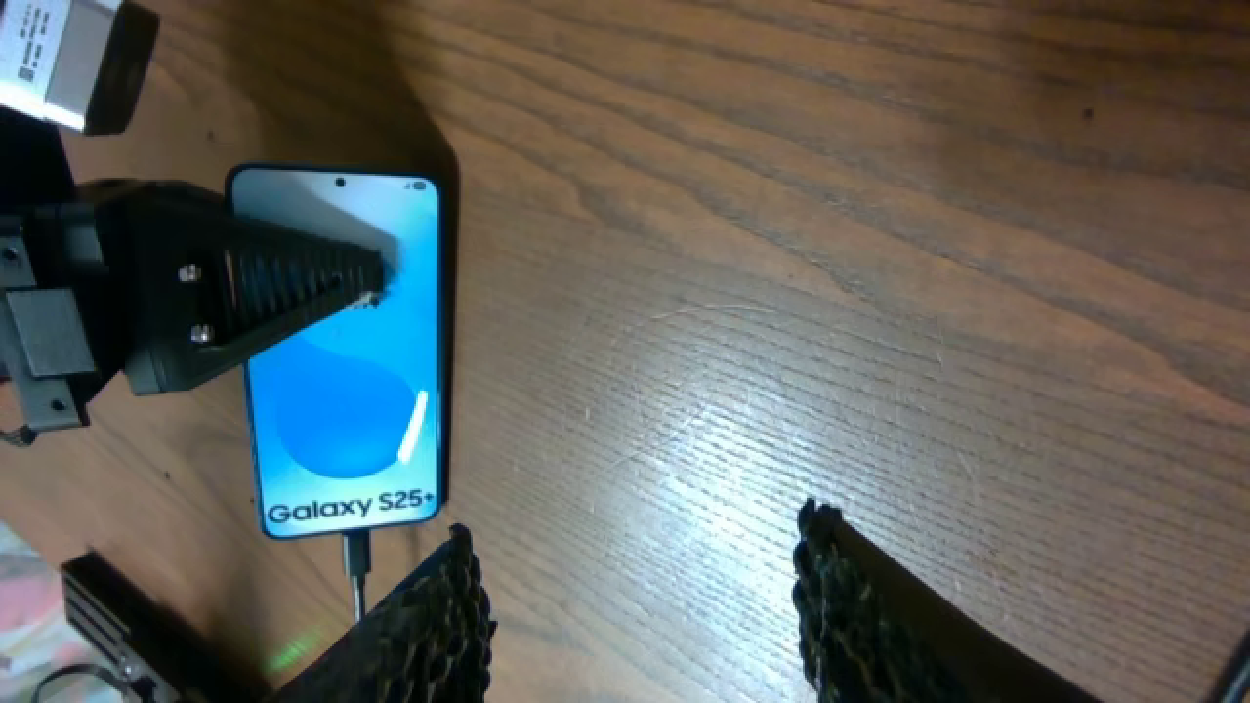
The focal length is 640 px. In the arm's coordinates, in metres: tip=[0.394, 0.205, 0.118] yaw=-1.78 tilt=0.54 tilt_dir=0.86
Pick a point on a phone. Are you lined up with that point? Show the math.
Phone: pixel (348, 383)
Going straight down, the gripper lands at: (803, 395)
Offset right in the picture ~ -0.174 m
Offset up in the picture ~ -0.009 m
Picture right, in the arm's axes = (cos(yaw), sin(yaw)) = (cos(-1.78), sin(-1.78)) = (-0.208, -0.978)
Picture up, in the arm's axes = (-sin(yaw), cos(yaw)) = (0.978, -0.208)
Move = offset right * picture right + offset up * picture up = -0.174 * (-0.208, -0.978) + (-0.009) * (0.978, -0.208) = (0.027, 0.172) m
Target = tip + move = (0.394, 0.205) + (0.027, 0.172) = (0.421, 0.377) m
Length of the move = sqrt(0.027**2 + 0.172**2) = 0.174 m
Lined up (within 0.02 m)? 0.174 >= 0.02, so no
